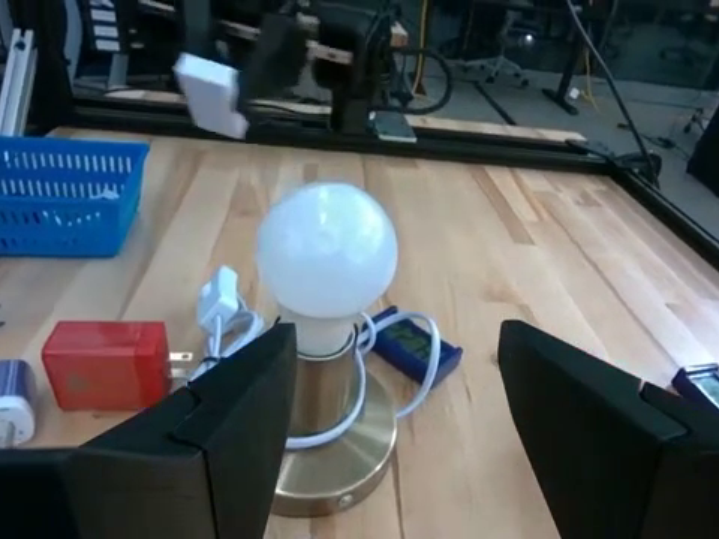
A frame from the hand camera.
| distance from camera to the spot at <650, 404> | 7cm |
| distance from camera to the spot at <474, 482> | 27cm |
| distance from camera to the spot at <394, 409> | 30cm |
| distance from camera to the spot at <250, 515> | 8cm |
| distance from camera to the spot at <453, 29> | 405cm |
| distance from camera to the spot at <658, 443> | 6cm |
